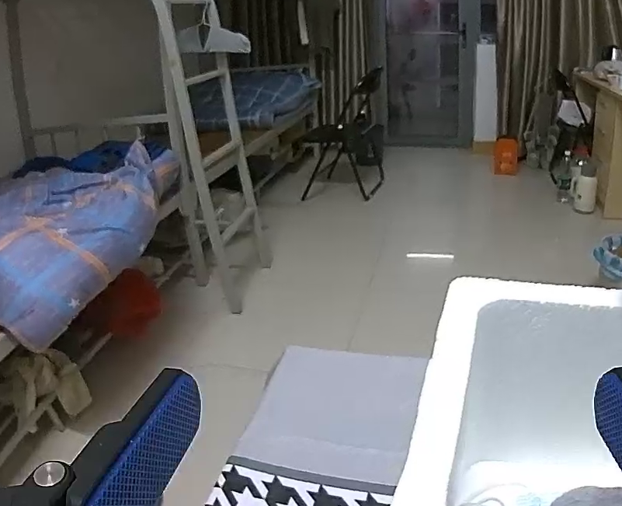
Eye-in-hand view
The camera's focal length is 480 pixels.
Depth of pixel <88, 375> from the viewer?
1.60 metres.

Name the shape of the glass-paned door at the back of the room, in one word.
Rectangular

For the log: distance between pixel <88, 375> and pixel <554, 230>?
Just about 2.28 metres.

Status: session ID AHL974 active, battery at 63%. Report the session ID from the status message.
The session ID is AHL974.

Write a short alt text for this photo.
A dormitory-style room with metal bunk beds, a folding chair and a glass-paned door at the far end.

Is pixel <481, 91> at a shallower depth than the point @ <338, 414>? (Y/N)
N

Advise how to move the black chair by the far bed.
Grip its frame and lift gently.

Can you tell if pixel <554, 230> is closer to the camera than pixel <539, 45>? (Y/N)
Y

